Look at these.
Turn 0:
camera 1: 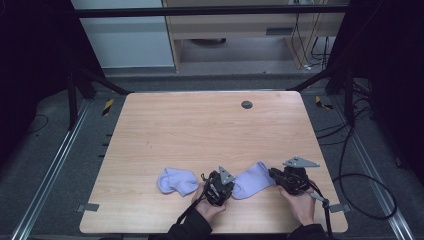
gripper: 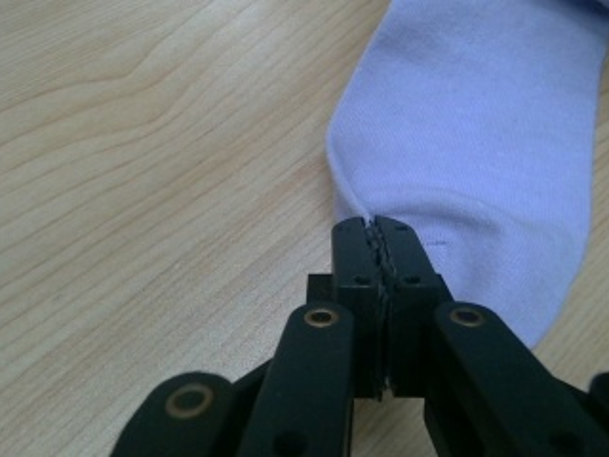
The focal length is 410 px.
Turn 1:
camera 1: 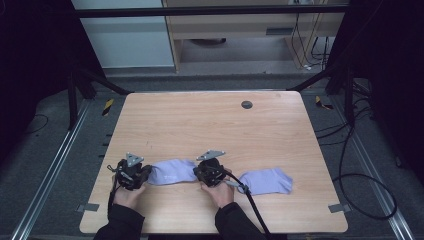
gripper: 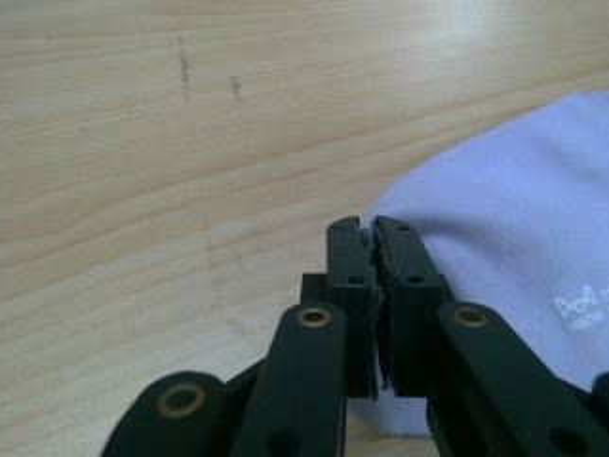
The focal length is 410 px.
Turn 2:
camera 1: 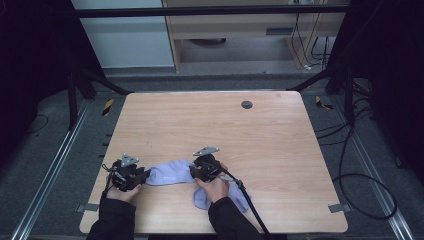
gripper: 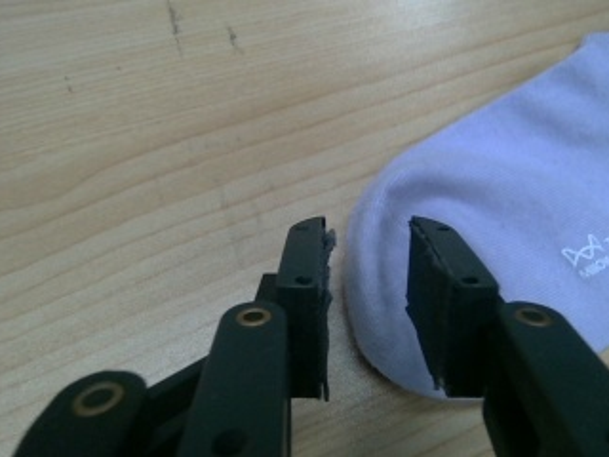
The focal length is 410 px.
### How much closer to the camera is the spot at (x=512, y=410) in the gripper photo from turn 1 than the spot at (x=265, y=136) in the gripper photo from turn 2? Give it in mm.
96 mm

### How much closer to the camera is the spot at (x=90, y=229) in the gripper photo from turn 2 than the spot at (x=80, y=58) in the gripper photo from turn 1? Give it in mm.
60 mm

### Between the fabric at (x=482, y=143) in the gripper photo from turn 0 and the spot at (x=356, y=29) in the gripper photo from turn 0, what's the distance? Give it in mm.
~72 mm

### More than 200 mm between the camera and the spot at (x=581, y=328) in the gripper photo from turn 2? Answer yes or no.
no

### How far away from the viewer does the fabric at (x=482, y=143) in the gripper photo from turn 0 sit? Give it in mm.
~118 mm

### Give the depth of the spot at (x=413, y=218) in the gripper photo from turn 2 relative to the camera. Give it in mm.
~94 mm

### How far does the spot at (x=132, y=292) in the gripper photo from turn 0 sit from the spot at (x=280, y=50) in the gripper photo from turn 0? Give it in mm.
~99 mm

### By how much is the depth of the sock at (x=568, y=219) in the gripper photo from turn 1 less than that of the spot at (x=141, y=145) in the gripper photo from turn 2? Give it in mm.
32 mm

